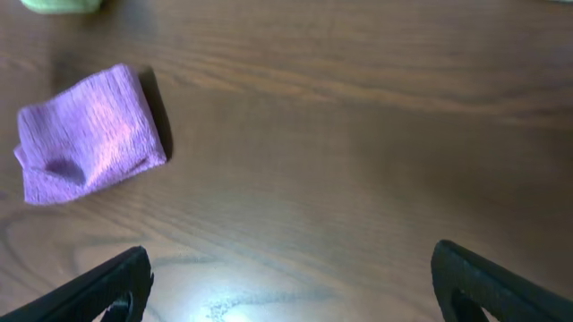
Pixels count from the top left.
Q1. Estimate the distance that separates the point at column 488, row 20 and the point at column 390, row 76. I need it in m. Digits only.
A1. 0.11

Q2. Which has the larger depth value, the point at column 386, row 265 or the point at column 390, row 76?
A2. point at column 390, row 76

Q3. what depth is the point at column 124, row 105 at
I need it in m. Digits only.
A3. 0.32

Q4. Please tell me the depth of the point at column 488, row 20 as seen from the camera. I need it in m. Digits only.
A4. 0.29

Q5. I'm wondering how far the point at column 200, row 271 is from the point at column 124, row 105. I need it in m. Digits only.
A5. 0.20

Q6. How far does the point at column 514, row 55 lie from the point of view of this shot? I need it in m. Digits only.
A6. 0.27

